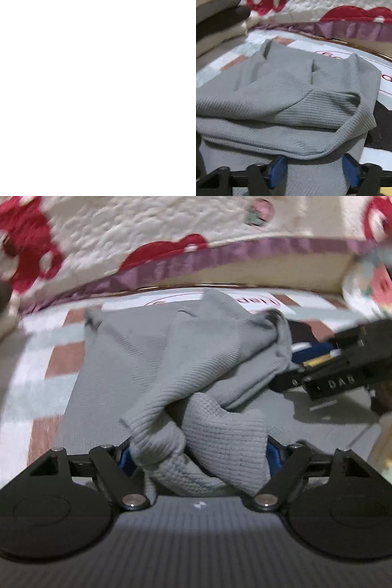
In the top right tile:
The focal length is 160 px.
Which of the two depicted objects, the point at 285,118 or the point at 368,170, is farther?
the point at 285,118

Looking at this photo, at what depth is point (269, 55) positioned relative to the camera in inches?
12.83

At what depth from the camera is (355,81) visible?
197 millimetres

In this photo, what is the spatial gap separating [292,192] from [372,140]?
0.113m

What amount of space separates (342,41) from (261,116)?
0.331 meters

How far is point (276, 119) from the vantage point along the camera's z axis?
0.158m

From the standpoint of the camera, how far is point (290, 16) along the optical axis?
44.3cm

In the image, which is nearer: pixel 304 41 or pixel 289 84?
pixel 289 84

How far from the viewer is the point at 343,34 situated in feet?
1.245

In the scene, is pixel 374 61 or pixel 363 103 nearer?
pixel 363 103

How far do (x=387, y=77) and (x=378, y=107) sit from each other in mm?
98

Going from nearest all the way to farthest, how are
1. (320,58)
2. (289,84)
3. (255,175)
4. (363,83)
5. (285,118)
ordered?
(255,175) < (285,118) < (289,84) < (363,83) < (320,58)

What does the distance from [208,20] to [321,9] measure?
29.6cm

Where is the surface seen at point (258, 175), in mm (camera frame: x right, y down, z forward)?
(-20, 40, 80)

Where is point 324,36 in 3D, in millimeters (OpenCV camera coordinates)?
(77, -167, 415)

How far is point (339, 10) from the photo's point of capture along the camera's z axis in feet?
1.147

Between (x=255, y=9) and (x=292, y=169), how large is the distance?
0.557 metres

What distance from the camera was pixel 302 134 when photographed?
0.512 feet

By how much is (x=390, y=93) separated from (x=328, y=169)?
180 mm

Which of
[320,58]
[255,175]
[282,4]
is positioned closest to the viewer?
[255,175]

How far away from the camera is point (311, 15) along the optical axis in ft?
1.322

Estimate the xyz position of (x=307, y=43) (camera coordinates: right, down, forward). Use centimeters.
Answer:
(3.1, -13.5, 39.2)

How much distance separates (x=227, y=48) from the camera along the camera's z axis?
0.419m
